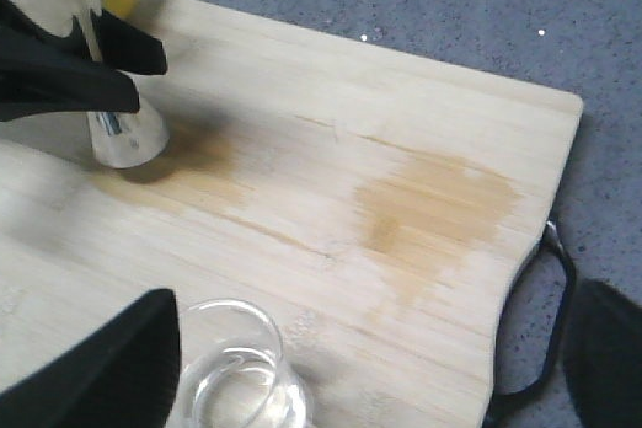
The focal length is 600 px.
From fingertips to the jigger located at (x=119, y=128), what's the distance?
A) 23.3 cm
B) 110.8 cm
C) 39.2 cm
D) 65.9 cm
=> A)
Which direction, up or down in its own view, must the hand go to point right at the black loop handle located at (x=544, y=337)?
A) up
B) down
=> B)
The black loop handle located at (x=544, y=337): how far in front of the fingers, along the direction the hand points?
A) 13.2 cm
B) 58.0 cm
C) 27.7 cm
=> A)
Is the black loop handle located at (x=544, y=337) on the gripper's right or left side?
A) right
B) left
=> A)
